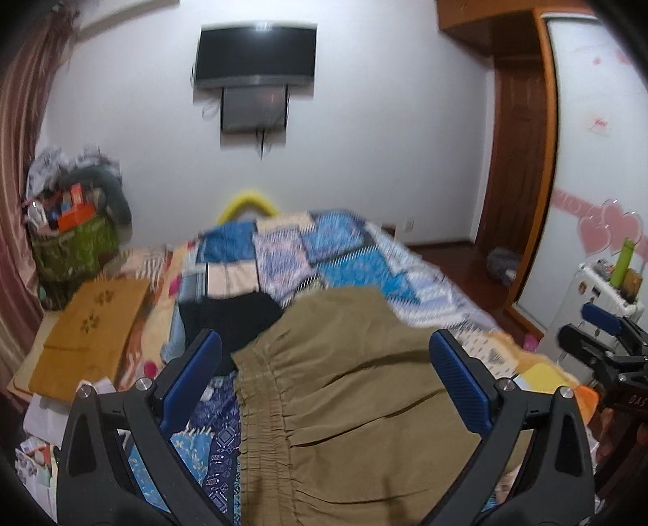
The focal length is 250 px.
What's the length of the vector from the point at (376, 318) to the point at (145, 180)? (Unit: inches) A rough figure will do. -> About 63 in apart.
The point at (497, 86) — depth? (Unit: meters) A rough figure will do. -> Estimated at 1.45 m.
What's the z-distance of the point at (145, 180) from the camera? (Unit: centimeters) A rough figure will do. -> About 123 cm from the camera.
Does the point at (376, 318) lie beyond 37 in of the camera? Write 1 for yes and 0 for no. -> 0
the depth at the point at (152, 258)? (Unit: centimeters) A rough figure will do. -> Close to 86 cm.
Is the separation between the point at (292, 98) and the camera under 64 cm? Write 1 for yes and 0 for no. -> 0
